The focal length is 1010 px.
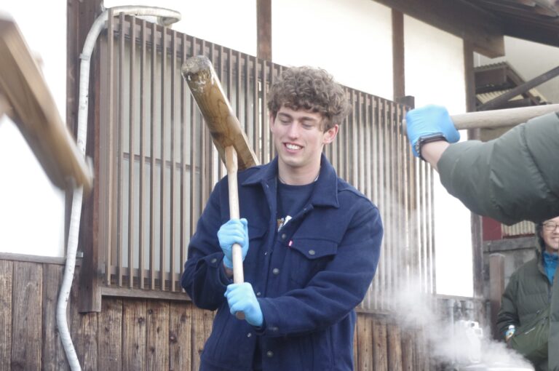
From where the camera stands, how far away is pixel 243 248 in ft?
13.3

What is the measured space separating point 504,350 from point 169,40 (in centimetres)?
414

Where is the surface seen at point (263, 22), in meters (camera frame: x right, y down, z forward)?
(-0.12, -1.27, 7.91)

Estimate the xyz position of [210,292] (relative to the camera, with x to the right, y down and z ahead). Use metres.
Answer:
(-0.28, 0.44, 4.14)

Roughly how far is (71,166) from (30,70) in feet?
0.88

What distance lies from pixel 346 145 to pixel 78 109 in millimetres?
2830

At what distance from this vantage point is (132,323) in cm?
634

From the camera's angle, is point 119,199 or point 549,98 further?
point 549,98

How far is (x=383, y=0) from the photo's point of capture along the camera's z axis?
9469 mm

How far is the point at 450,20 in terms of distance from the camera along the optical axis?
1050 centimetres

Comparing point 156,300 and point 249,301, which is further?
point 156,300

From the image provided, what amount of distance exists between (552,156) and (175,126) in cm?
424

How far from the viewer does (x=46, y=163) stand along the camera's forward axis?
2463mm

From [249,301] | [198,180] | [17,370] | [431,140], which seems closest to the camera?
[431,140]

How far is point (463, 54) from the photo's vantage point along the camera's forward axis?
1074 centimetres

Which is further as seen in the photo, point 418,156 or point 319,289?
point 319,289

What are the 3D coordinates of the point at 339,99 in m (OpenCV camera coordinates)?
(0.26, -0.37, 4.31)

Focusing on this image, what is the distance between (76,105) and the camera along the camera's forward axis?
6203mm

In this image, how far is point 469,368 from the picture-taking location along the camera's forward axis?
7168mm

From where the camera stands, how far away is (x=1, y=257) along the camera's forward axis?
5.63 m

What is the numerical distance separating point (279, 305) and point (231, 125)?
96 cm

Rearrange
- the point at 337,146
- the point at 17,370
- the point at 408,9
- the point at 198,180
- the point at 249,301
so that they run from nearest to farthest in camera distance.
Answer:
the point at 249,301
the point at 17,370
the point at 198,180
the point at 337,146
the point at 408,9

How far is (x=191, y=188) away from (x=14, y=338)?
5.57ft
